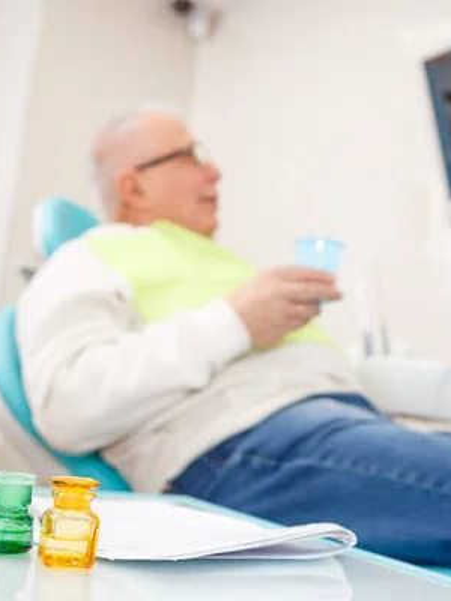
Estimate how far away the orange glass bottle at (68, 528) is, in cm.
49.6
